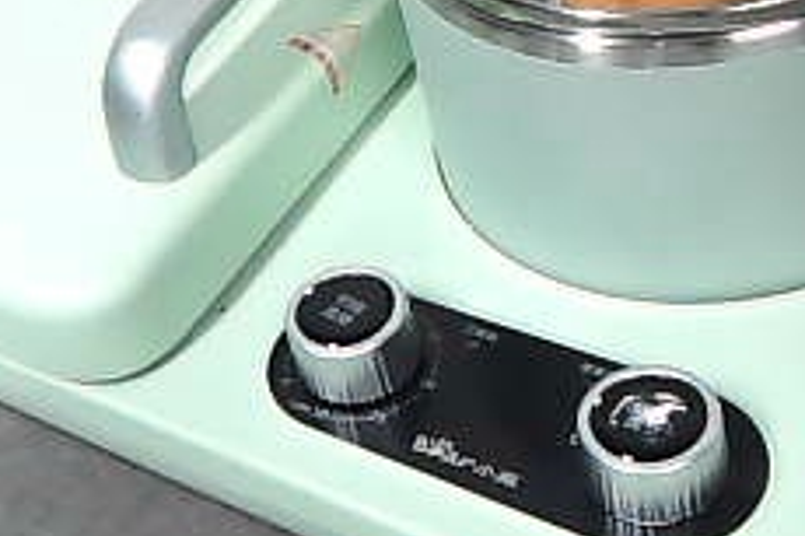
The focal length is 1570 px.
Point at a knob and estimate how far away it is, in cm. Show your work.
Position in the image: (656, 443)
Edge pixels: (651, 369), (651, 523)
Apparent size = 523 − 369 = 154 px
Real size ≈ 3.7 cm
Depth = focal length × real size / apparent size = 1570 × 3.7 / 154 = 37.7 cm
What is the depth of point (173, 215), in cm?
43.3
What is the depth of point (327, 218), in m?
0.461
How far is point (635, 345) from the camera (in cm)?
40.3
